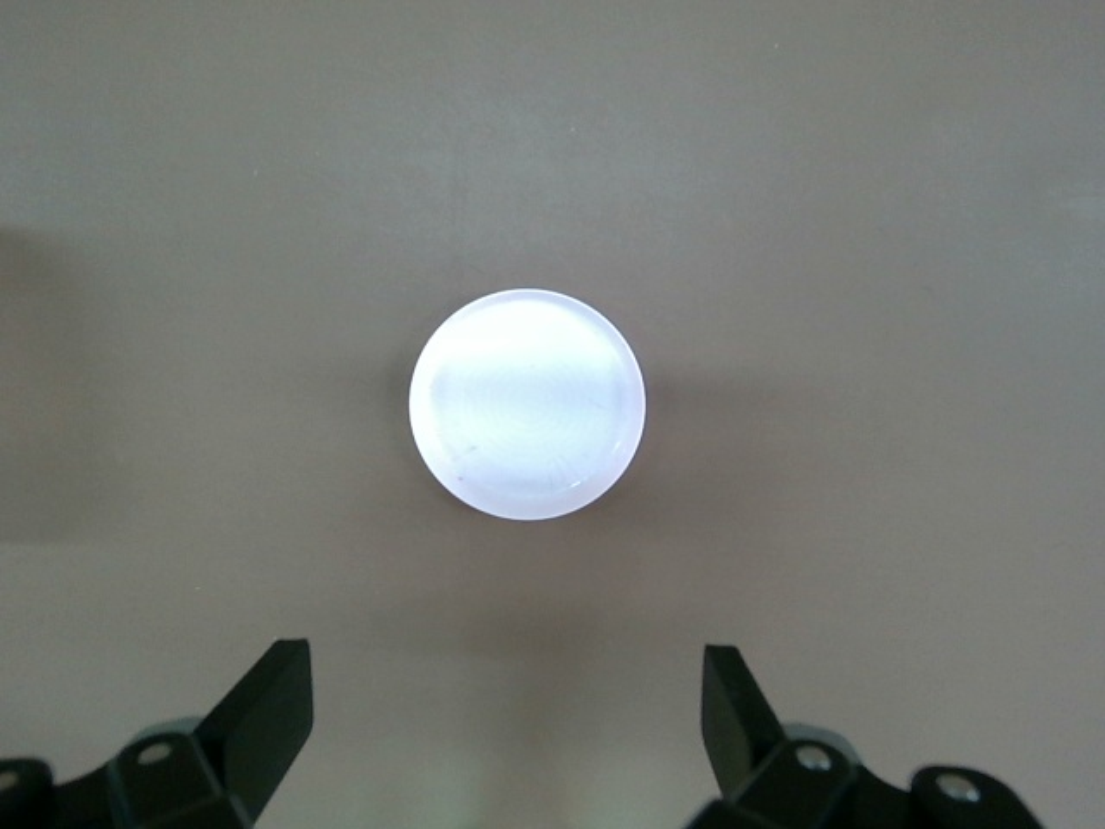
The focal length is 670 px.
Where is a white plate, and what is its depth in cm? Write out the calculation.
Location: (527, 387)
Endpoints: (410, 404), (644, 404)
Apparent size = 644 - 410 = 234 px
Actual size ≈ 18.6 cm
Distance = focal length * actual size / apparent size = 670 * 18.6 / 234 = 53.3 cm
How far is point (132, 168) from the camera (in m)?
0.498
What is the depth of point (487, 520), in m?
0.565
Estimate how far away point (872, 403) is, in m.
0.549
